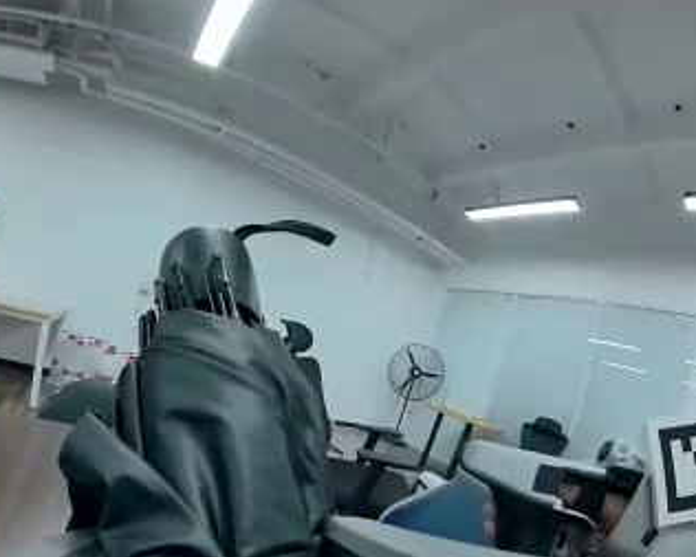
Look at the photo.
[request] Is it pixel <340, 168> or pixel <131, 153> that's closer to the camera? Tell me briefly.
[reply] The closer one is pixel <131, 153>.
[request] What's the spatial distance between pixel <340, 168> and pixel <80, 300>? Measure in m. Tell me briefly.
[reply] Somewhere around 3.19 m.
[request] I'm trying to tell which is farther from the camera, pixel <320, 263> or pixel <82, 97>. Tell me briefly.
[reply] Pixel <320, 263>, it's more distant.
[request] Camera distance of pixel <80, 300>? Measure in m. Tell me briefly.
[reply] Roughly 2.32 m from the viewpoint.
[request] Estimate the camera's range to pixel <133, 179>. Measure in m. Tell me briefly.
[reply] I'd estimate 2.71 m.
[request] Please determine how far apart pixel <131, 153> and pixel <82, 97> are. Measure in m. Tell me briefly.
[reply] ~0.75 m
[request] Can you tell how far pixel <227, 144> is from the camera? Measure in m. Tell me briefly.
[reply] Roughly 3.01 m from the viewpoint.
